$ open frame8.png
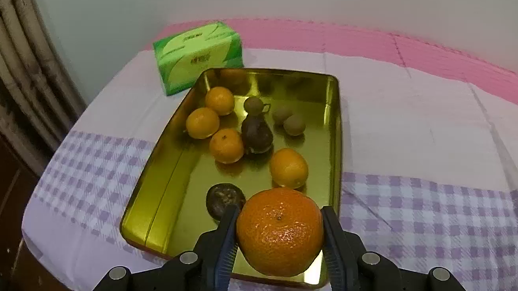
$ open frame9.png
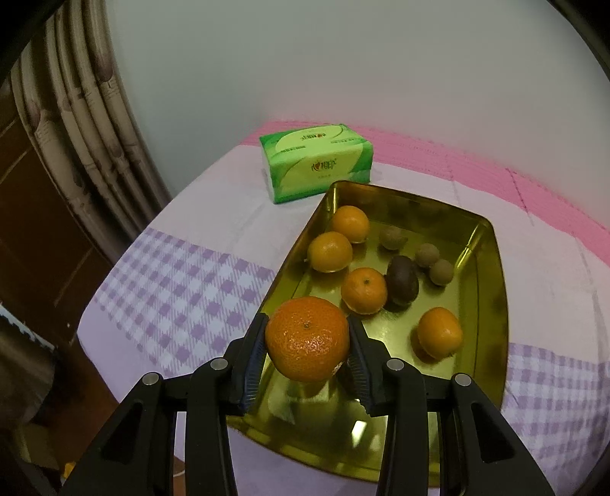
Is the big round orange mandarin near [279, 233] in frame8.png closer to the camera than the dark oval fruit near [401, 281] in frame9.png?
Yes
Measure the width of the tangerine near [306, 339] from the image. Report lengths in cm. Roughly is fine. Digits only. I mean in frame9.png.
4
